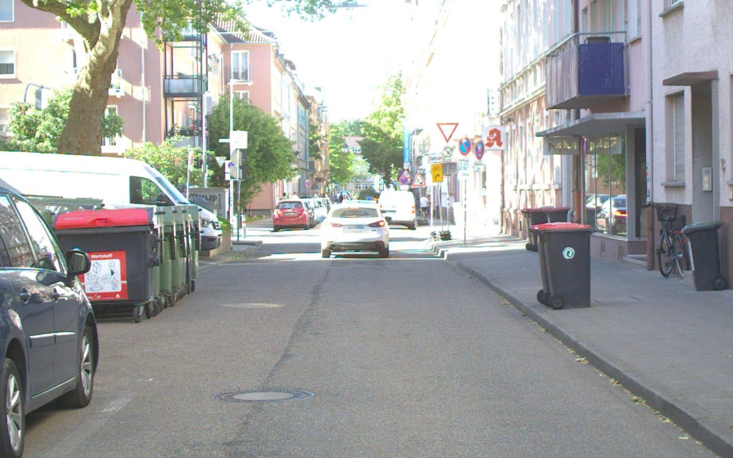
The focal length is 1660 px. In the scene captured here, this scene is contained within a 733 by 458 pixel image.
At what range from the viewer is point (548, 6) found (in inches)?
1874

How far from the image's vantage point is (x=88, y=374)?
11.8 meters

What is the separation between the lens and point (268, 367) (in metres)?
14.8

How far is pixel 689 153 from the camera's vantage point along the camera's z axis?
88.5 feet

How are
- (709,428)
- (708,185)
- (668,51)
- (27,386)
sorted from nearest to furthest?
(27,386) → (709,428) → (708,185) → (668,51)

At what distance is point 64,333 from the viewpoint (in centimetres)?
1068

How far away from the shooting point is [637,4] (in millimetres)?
31570

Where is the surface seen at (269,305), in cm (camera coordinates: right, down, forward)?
(-137, 107, 2332)

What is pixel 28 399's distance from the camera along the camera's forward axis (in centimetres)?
964

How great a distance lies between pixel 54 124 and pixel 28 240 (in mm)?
53059

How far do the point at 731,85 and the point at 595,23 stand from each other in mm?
14589

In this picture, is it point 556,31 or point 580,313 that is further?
point 556,31

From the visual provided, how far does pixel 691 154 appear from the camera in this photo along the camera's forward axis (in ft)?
88.4

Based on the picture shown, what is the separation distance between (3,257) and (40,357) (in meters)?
0.69

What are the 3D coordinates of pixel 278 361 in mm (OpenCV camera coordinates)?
(-808, 1214, 15260)

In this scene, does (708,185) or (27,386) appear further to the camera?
(708,185)

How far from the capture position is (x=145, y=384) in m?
13.6

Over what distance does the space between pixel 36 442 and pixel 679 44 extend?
19.1 meters

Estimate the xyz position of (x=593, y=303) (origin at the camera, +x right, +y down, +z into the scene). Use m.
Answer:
(2.84, 0.93, 20.80)

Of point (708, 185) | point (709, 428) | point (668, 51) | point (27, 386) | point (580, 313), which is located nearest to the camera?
point (27, 386)

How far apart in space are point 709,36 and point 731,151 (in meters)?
2.40

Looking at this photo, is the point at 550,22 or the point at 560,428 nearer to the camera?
the point at 560,428

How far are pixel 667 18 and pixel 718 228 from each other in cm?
659
